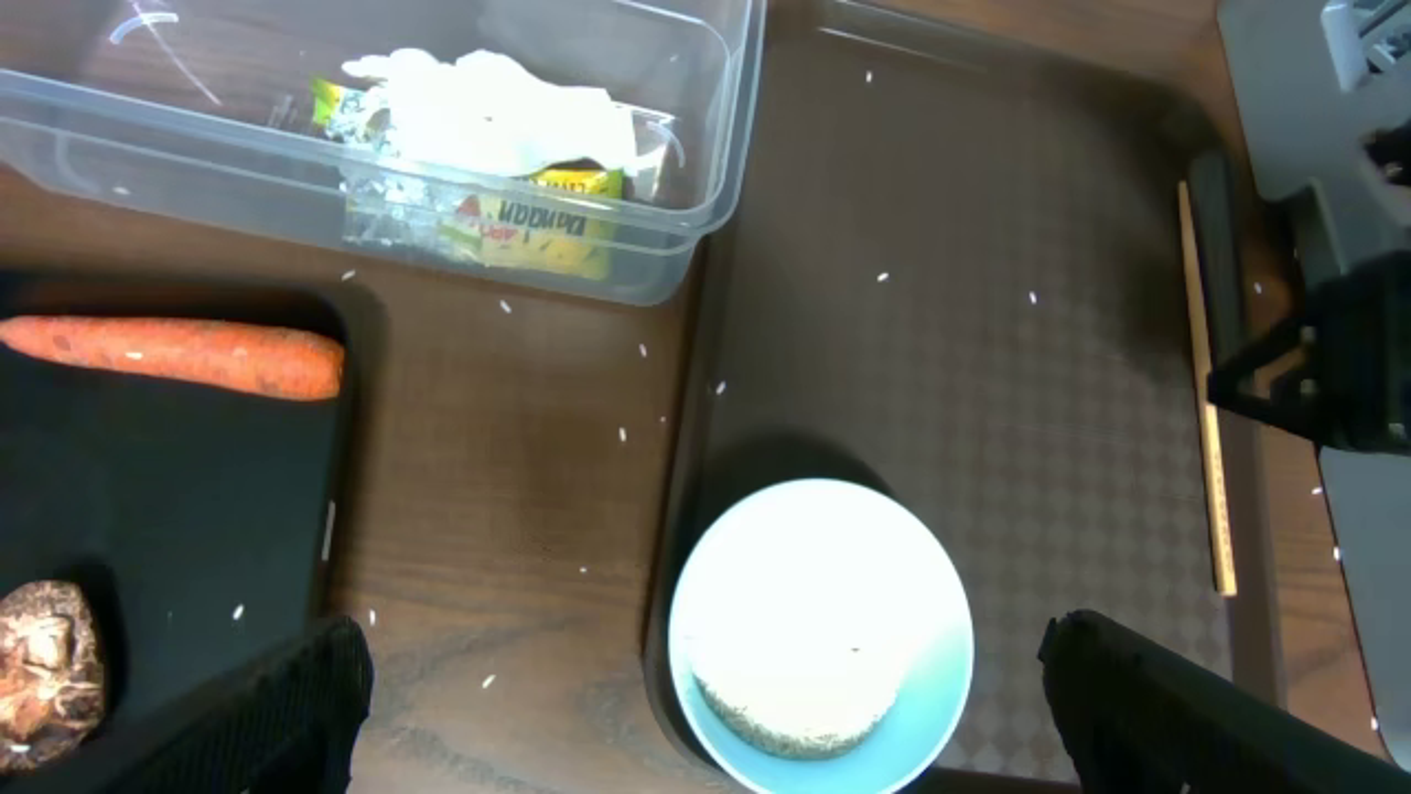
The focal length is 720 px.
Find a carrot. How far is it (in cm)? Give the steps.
Position in the image: (276, 362)
Edge pixels: (167, 377), (174, 320)
Apparent size = √((174 − 167)² + (377 − 320)²) = 57 px
True size ≈ 2.3 cm
Depth = focal length × true size ÷ apparent size = 720 × 2.3 ÷ 57 = 29.1 cm
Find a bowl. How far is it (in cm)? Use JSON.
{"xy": [816, 541], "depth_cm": 30.2}
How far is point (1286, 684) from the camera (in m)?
0.351
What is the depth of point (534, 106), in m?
0.342
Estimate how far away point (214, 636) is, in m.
0.274
